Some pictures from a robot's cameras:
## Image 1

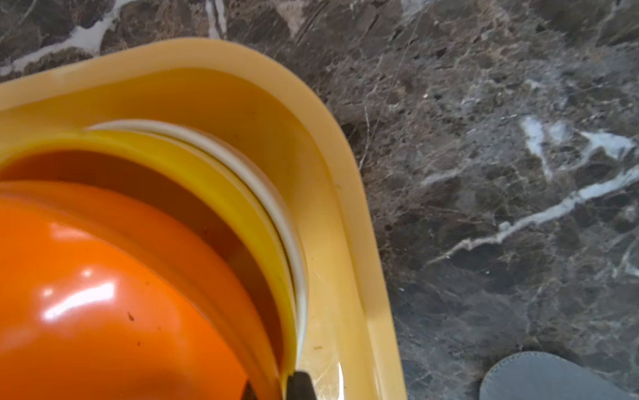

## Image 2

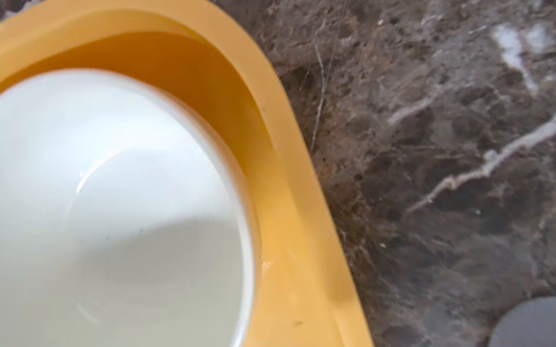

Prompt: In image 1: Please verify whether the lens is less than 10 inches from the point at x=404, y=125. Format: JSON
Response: {"value": true}

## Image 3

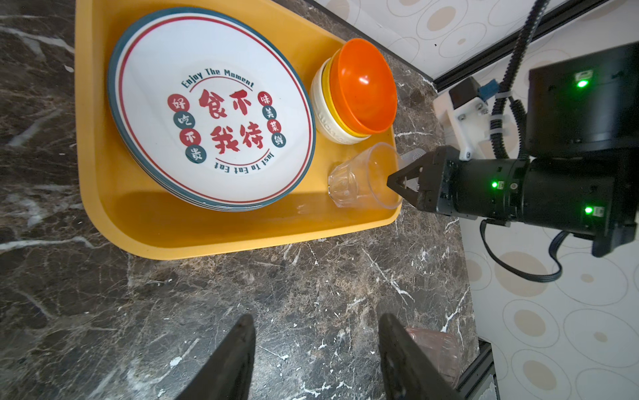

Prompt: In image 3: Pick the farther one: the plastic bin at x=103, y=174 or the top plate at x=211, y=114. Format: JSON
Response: {"value": "top plate"}

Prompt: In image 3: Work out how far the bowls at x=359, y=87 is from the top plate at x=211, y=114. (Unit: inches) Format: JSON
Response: {"value_in": 8.1}

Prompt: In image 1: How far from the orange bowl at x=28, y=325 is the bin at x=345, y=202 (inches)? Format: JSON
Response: {"value_in": 4.1}

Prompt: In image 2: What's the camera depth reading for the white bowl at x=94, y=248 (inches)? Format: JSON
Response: {"value_in": 6.8}

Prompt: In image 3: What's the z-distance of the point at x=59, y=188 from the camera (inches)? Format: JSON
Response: {"value_in": 7.2}

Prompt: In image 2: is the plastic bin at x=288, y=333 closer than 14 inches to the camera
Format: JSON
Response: {"value": true}

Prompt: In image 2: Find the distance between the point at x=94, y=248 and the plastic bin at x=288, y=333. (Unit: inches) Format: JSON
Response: {"value_in": 3.7}

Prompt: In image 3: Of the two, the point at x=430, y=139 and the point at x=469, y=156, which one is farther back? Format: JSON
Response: {"value": "point at x=430, y=139"}

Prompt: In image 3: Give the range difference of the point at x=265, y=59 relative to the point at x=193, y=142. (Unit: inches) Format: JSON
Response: {"value_in": 2.0}

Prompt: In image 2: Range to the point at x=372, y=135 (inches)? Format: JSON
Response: {"value_in": 7.1}

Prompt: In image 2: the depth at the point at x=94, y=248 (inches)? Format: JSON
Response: {"value_in": 6.8}

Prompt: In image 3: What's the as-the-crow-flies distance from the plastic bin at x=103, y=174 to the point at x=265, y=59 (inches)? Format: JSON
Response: {"value_in": 8.0}

